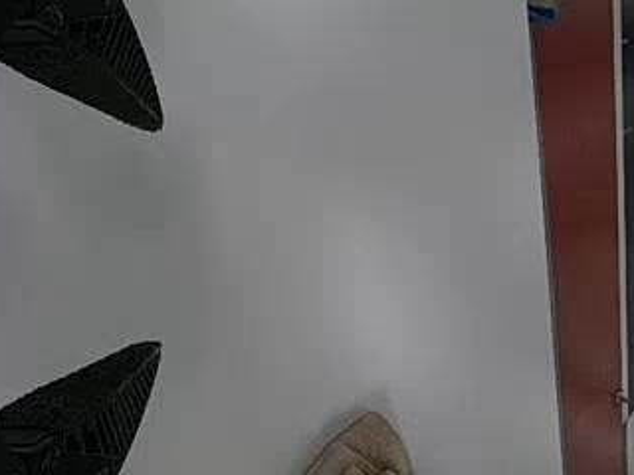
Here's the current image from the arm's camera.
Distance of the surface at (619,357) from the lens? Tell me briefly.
Its depth is about 2.82 m.
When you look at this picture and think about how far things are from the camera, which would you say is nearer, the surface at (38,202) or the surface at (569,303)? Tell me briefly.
The surface at (38,202) is closer.
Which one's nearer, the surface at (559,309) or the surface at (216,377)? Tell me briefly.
The surface at (216,377), it seems.
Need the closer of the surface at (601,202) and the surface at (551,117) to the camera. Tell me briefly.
That's the surface at (551,117).
